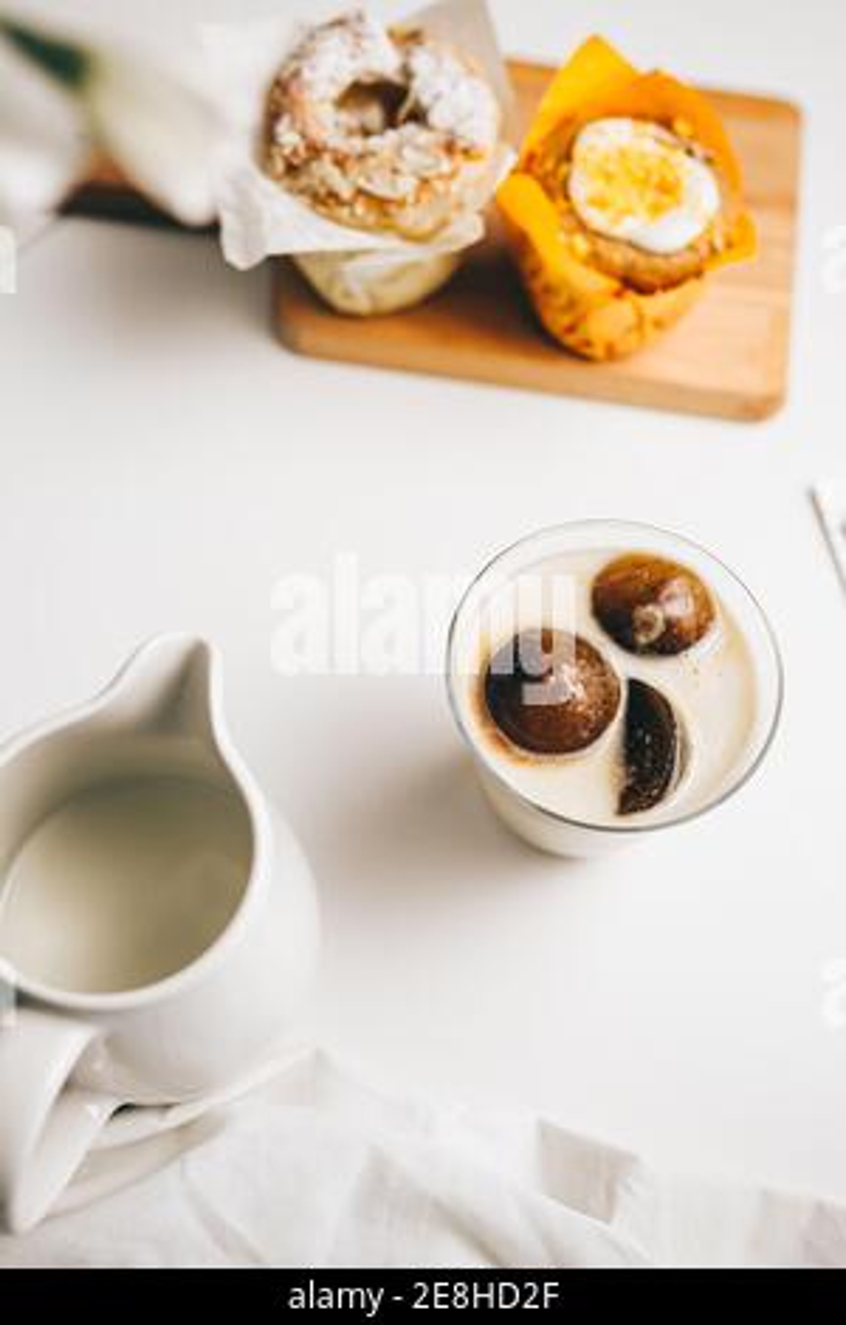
1. Looking at the picture, what's the actual width of the cupcake with orange wrapper near (621, 204)? Use a full sentence.
The physical width of the cupcake with orange wrapper near (621, 204) comes out to 0.077 metres.
2. Width of the paper muffin wrapper near (554, 255) please. Use a full sentence.
The breadth of the paper muffin wrapper near (554, 255) is about 0.080 metres.
